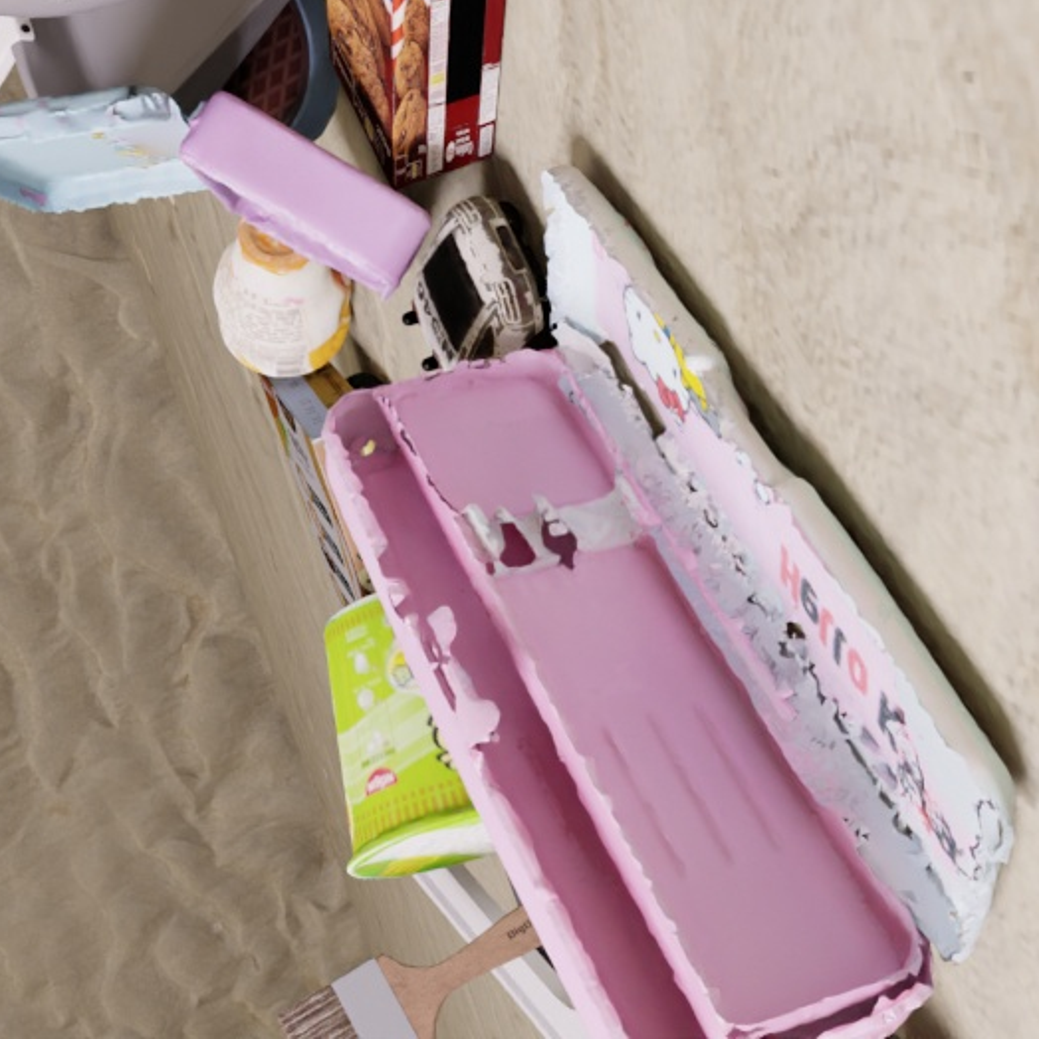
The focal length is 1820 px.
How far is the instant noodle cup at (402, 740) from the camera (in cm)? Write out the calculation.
Opposite edges: (335, 613), (451, 867)
Physical size ≈ 12.2 cm
Apparent size = √((451 − 335)² + (867 − 613)²) = 279 px
Depth = focal length × physical size ÷ apparent size = 1820 × 12.2 ÷ 279 = 79.6 cm
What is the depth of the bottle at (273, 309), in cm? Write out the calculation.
Opposite edges: (215, 271), (344, 344)
Physical size ≈ 6.8 cm
Apparent size = √((344 − 215)² + (344 − 271)²) = 148 px
Depth = focal length × physical size ÷ apparent size = 1820 × 6.8 ÷ 148 = 83.6 cm
